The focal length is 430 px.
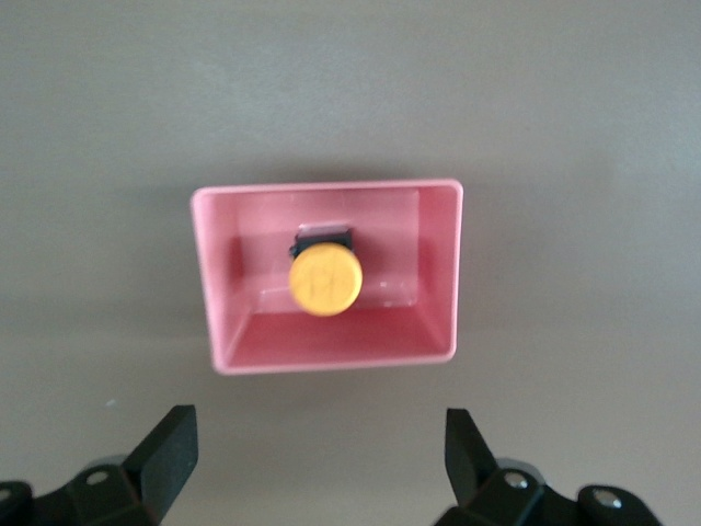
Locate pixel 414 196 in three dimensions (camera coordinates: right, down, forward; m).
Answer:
(0.043, -0.048, 0.297)

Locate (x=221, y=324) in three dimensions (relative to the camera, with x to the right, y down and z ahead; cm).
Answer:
(-7.7, 3.5, 24.8)

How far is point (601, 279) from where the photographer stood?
1.083ft

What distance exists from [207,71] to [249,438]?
275 mm

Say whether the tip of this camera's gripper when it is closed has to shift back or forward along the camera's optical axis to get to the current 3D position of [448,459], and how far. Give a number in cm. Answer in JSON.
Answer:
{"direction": "back", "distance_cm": 2.2}

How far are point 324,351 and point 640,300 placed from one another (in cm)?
26.0

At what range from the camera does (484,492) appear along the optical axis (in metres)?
0.101

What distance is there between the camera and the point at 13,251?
287mm

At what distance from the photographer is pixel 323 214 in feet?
0.971

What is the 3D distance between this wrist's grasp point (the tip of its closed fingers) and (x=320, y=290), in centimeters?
7.9

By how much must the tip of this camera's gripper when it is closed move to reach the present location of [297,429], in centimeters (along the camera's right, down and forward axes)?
(-3.5, 7.4, 18.1)

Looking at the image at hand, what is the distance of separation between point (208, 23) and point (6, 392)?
0.304 metres

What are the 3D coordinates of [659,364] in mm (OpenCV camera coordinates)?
(260, 85, 356)

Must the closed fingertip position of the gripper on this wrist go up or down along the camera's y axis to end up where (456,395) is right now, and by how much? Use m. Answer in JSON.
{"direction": "down", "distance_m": 0.048}

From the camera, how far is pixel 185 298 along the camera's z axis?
12.08 inches

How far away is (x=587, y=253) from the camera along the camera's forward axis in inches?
12.71

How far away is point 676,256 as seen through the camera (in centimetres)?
32.9

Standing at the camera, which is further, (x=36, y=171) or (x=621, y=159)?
(x=621, y=159)

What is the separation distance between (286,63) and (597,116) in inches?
8.54

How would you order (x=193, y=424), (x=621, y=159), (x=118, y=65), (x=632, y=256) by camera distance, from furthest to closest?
(x=632, y=256)
(x=621, y=159)
(x=118, y=65)
(x=193, y=424)

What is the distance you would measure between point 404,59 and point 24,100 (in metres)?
0.241

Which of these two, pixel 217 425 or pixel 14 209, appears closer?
pixel 14 209

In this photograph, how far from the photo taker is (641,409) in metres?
0.367

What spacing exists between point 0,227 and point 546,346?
408 millimetres

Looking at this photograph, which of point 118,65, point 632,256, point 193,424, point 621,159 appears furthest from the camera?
point 632,256

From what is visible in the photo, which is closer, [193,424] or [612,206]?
[193,424]

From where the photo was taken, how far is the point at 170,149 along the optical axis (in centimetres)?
27.8
